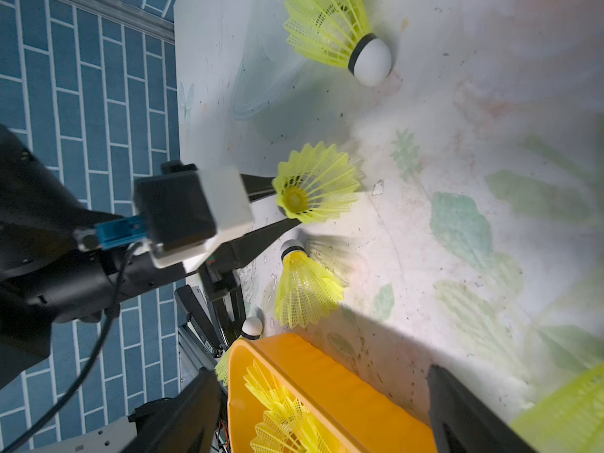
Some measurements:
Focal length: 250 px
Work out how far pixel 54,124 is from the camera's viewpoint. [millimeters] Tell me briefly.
Seen from the camera, pixel 54,124 lies at a depth of 563 mm.

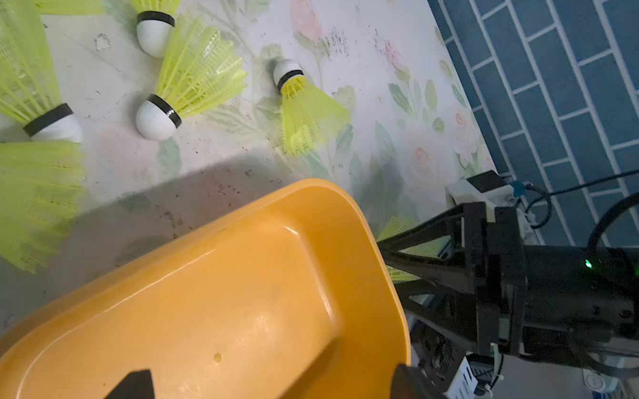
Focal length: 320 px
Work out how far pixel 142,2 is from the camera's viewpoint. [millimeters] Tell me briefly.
Seen from the camera, pixel 142,2 lies at a depth of 203 mm.

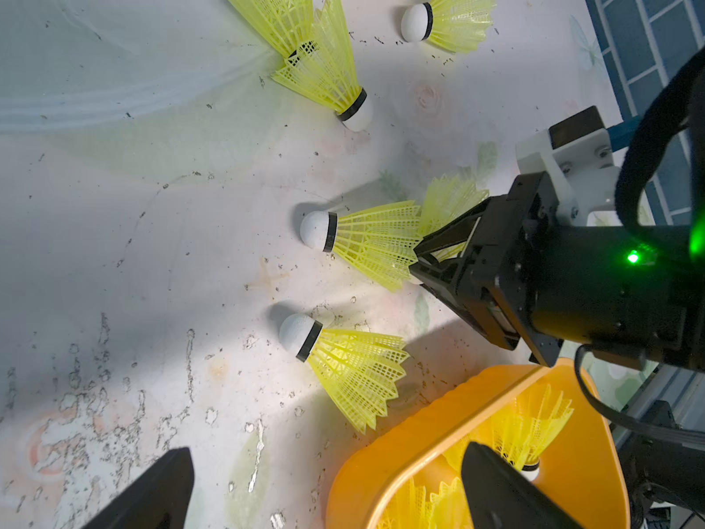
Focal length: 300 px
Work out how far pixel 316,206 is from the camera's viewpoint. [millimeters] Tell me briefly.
Seen from the camera, pixel 316,206 lies at a depth of 232 mm.

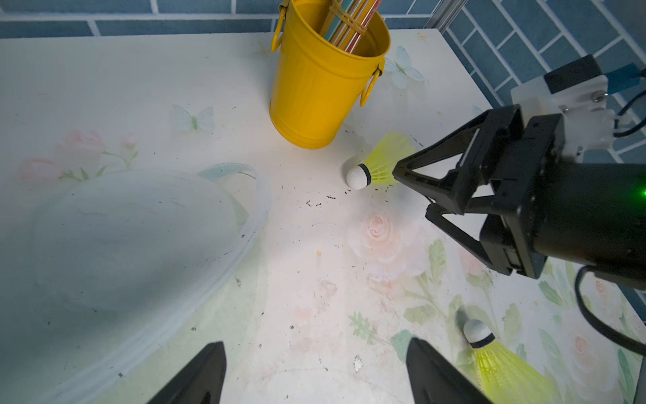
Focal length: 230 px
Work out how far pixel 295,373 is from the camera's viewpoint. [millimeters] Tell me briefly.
Seen from the camera, pixel 295,373 lies at a depth of 198 mm.

